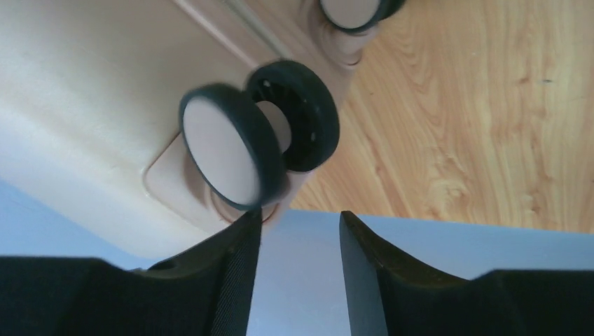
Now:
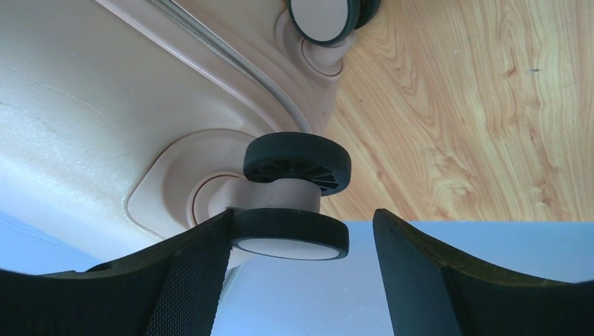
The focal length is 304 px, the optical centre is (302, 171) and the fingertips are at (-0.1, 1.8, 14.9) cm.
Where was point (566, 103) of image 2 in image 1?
[570, 117]
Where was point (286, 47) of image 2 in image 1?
[310, 28]
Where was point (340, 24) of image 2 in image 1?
[369, 11]
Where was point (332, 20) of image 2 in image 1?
[360, 7]
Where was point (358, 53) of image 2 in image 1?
[376, 45]
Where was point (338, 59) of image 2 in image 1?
[358, 48]
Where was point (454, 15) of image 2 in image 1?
[479, 18]
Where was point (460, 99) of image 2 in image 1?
[470, 101]
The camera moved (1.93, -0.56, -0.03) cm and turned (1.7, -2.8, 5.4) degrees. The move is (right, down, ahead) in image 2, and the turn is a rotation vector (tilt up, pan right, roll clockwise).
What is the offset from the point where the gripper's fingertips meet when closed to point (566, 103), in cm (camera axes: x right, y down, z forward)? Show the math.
Same point in image 1: (570, 117)
Lens distortion: small
Without the rotation = (570, 117) rotated by (-1.7, 2.8, -5.4) degrees = (590, 97)
Parallax in x = 590 − 566 = 24 px
Pixels from centre = 590 − 302 = 288 px
Depth = (focal length × move right − pixels from centre × move ahead) / parallax = (304 × 1.93 − 288 × (-0.03)) / 24 = (586.72 − (-8.64)) / 24 = 595.36 / 24 = 24.8 cm
Right of the camera ≈ 21.9 cm
Down from the camera ≈ -5.6 cm
Offset = (right, down, depth) − fingertips = (21.9, -5.6, 24.8) − (-0.1, 1.8, 14.9) = (22.0, -7.4, 9.9) cm
Is that point where the fingertips would close? no
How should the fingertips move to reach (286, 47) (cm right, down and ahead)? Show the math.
Same point in image 1: (310, 28)
Lens distortion: small
Without the rotation = (310, 28) rotated by (-1.7, 2.8, -5.4) degrees = (312, 38)
Parallax in x = 312 − 286 = 26 px
Pixels from centre = 312 − 302 = 10 px
Depth = (focal length × move right − pixels from centre × move ahead) / parallax = (304 × 1.93 − 10 × (-0.03)) / 26 = (586.72 − (-0.3)) / 26 = 587.02 / 26 = 22.6 cm
Right of the camera = (x − centre x) × depth / focal length = (286 − 302) × 22.6 / 304 = -1.2 cm
Down from the camera = (y − centre y) × depth / focal length = (47 − 171) × 22.6 / 304 = -9.2 cm
Offset = (right, down, depth) − fingertips = (-1.2, -9.2, 22.6) − (-0.1, 1.8, 14.9) = (-1.1, -11.0, 7.7) cm
Is that point where the fingertips would close? no
